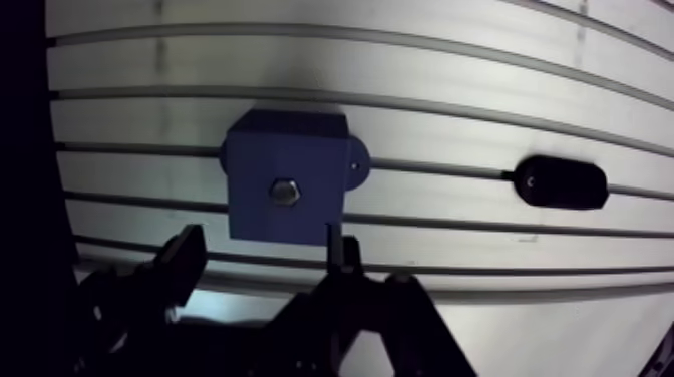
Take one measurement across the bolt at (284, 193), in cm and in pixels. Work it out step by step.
Physical size ≈ 1.8 cm
Edges: (270, 193), (299, 193)
Size in pixels = 299 - 270 = 29 px
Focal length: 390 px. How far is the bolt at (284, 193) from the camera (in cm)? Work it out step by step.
Distance from the camera = focal length · physical size / size in pixels = 390 · 1.8 / 29 = 24.2 cm
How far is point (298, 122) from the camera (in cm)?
25.7
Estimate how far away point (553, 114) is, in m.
0.286
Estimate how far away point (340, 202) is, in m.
0.242
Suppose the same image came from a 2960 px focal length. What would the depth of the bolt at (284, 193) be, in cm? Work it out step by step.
Distance from the camera = focal length · physical size / size in pixels = 2960 · 1.8 / 29 = 183.7 cm
